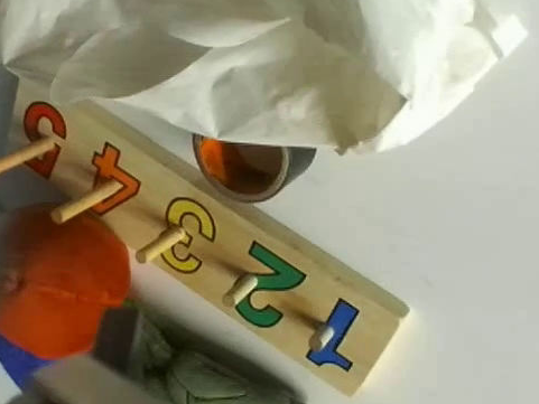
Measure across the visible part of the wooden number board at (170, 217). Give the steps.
Real size: about 20.9 cm
Endpoints: (20, 120), (383, 355)
Size in pixels = sqrt((383 - 20)^2 + (355 - 120)^2) = 432 px
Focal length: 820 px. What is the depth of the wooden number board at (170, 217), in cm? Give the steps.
Depth = focal length * real size / size in pixels = 820 * 20.9 / 432 = 39.7 cm
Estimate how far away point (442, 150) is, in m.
0.324
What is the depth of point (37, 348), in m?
0.392
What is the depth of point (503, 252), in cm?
32.9
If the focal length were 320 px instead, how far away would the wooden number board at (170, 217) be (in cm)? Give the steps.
Depth = focal length * real size / size in pixels = 320 * 20.9 / 432 = 15.5 cm
